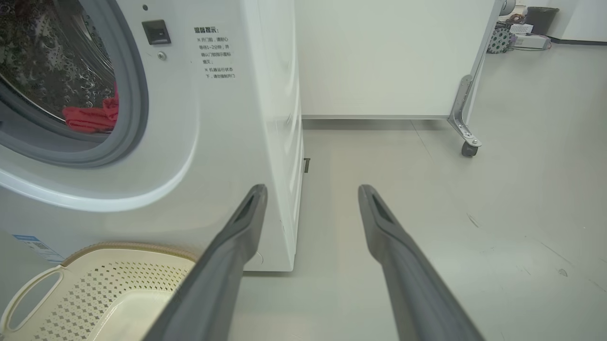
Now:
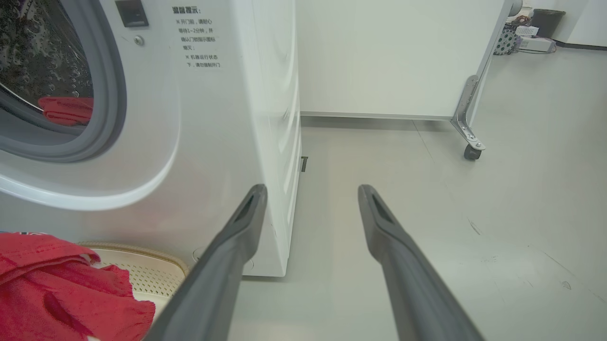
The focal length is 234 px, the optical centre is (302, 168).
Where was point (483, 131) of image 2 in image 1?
[479, 129]
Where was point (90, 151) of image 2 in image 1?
[112, 156]
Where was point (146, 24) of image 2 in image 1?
[168, 42]
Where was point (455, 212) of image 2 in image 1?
[454, 207]
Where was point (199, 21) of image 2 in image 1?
[217, 39]
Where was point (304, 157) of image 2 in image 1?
[306, 159]
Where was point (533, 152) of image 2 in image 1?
[529, 147]
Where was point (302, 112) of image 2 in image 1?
[304, 116]
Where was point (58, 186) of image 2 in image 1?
[79, 190]
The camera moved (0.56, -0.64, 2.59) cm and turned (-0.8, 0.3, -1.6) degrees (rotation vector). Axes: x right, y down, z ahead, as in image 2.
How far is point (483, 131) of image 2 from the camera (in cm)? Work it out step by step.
In image 1: (479, 129)
Lens distortion: small
Without the rotation = (479, 129) rotated by (0.8, -0.3, 1.6) degrees = (479, 131)
Parallax in x = 479 - 483 = -4 px, too small to triangulate
Estimated depth ≈ 87.4 cm
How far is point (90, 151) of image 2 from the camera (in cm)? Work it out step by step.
In image 1: (112, 156)
Lens distortion: too large to triangulate
Estimated depth ≈ 27.5 cm
